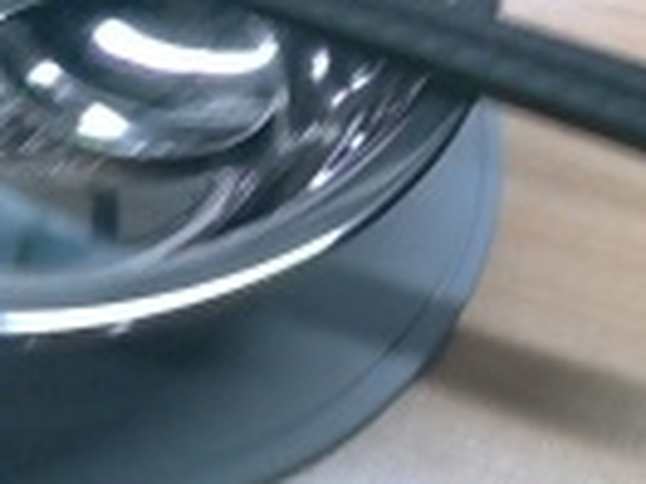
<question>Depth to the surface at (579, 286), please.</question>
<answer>It's roughly 19.0 centimetres from the lens.</answer>
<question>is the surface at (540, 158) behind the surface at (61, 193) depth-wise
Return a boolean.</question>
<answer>True</answer>
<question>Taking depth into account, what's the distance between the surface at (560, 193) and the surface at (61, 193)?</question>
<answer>Just about 9.1 centimetres.</answer>
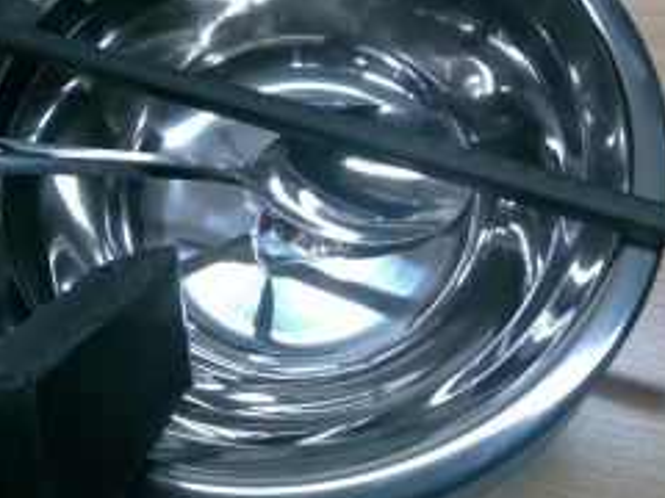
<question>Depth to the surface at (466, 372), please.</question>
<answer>It's roughly 11.2 centimetres from the lens.</answer>
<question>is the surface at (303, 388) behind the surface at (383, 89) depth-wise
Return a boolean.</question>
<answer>False</answer>
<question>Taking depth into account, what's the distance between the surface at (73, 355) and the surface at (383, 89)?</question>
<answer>Just about 10.6 centimetres.</answer>
